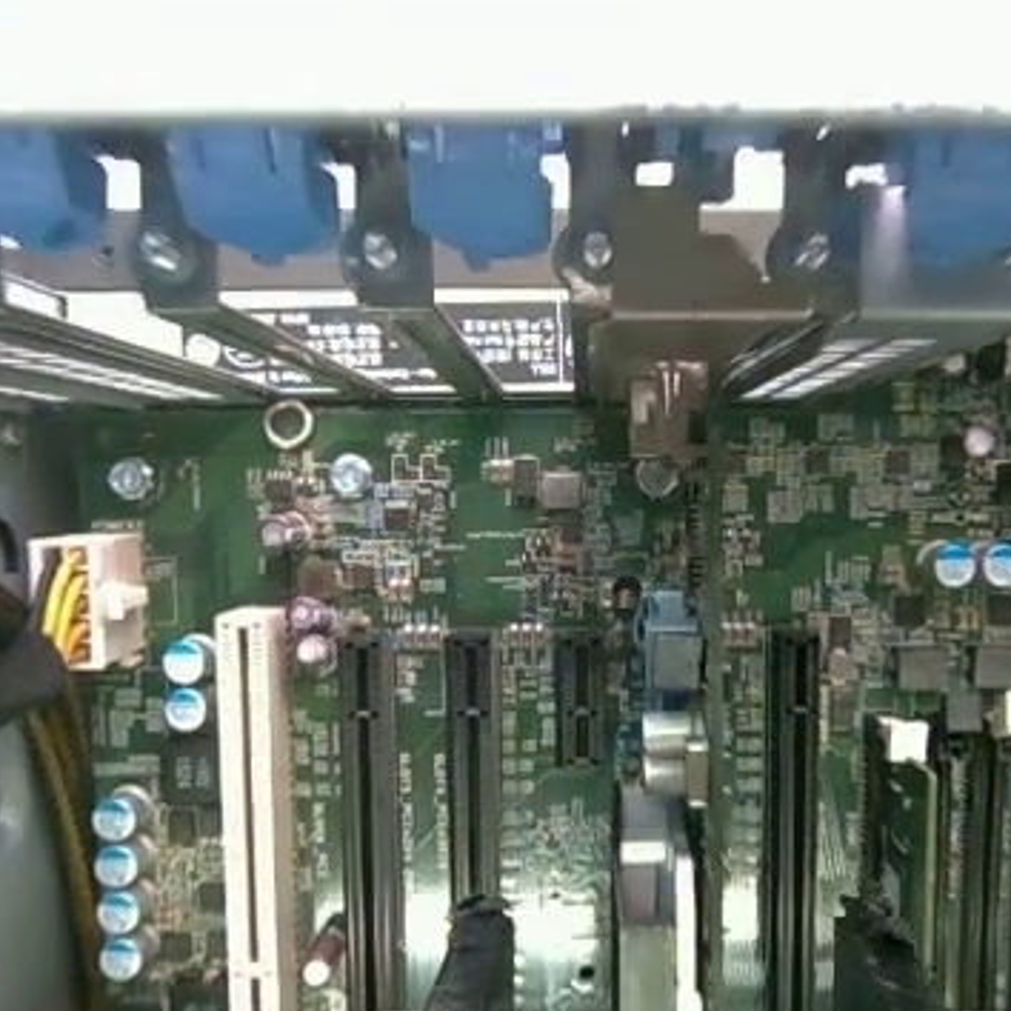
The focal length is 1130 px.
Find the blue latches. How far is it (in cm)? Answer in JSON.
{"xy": [475, 189], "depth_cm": 9.4}
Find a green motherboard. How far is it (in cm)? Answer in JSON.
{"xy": [532, 604], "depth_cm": 21.7}
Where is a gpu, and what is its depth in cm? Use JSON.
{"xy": [655, 1003], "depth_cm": 15.7}
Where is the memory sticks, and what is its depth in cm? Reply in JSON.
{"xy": [912, 846], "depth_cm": 19.7}
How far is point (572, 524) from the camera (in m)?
0.216
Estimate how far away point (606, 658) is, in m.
0.217
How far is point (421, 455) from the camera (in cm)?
21.4
